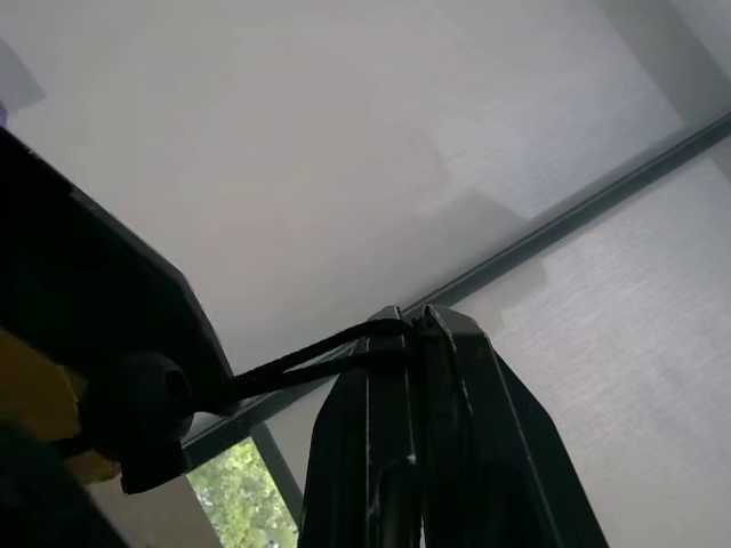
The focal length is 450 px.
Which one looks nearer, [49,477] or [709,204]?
[49,477]

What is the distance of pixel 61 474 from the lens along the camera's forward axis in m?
0.074

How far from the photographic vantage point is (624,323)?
2.103ft

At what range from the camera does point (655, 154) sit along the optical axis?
2.284 feet

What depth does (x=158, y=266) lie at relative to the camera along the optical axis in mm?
103

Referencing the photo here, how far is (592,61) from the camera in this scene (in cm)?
70.4

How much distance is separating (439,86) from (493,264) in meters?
0.282

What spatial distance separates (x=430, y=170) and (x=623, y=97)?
334 millimetres

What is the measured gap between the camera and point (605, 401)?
619 mm

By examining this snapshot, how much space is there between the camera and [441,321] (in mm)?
86

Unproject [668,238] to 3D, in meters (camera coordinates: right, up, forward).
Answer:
(0.454, 0.055, 0.667)

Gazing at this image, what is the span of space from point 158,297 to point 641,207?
742 millimetres

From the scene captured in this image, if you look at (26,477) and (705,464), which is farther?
(705,464)

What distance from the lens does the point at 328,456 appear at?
2.53 inches

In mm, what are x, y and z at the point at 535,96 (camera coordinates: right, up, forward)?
(264, 275, 691)

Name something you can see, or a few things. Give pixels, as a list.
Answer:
- thin cord (310, 354)

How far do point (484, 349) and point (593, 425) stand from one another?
2.100 feet

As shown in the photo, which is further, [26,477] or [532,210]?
[532,210]
